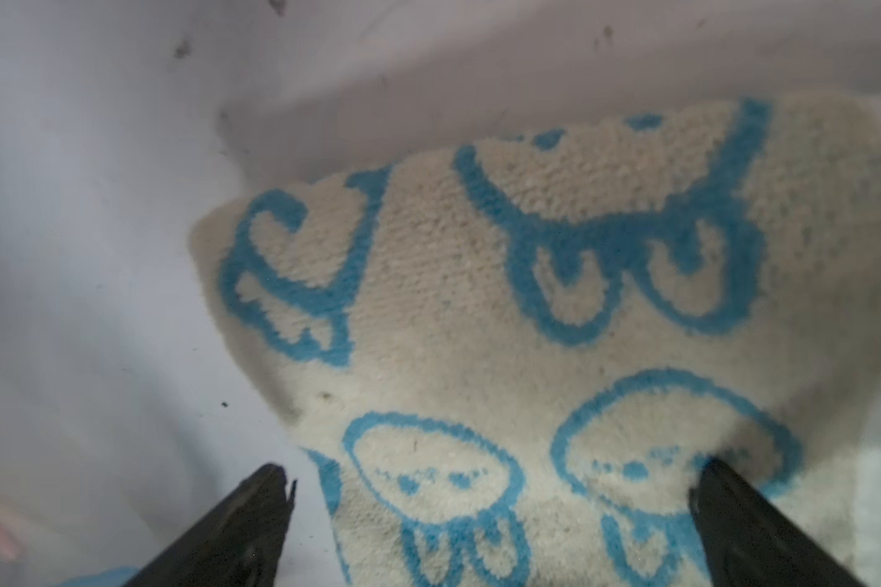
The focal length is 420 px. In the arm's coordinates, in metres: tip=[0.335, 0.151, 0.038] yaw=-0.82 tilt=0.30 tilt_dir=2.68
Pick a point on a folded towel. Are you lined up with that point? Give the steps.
Folded towel: pixel (544, 265)
Where the gripper would land: (500, 464)
Offset right in the image ≈ 0.005 m
Offset up in the image ≈ 0.050 m
Image right, in the arm's axes = (cos(yaw), sin(yaw)) = (cos(-0.82), sin(-0.82)) = (0.682, -0.731)
Image up, in the arm's axes = (-sin(yaw), cos(yaw)) = (0.731, 0.682)
Move = offset right * image right + offset up * image up = 0.005 * (0.682, -0.731) + 0.050 * (0.731, 0.682) = (0.040, 0.030) m
Goal = tip + move = (0.335, 0.151) + (0.040, 0.030) = (0.375, 0.181) m
Length of the move = sqrt(0.040^2 + 0.030^2) = 0.050 m
Lined up (within 0.02 m)? 0.050 >= 0.02, so no
